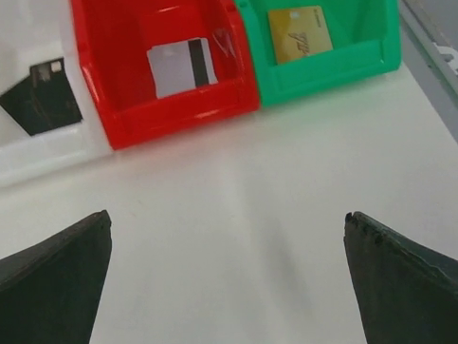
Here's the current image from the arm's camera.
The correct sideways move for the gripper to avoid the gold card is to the left.
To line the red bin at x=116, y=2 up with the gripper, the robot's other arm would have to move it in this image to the right.
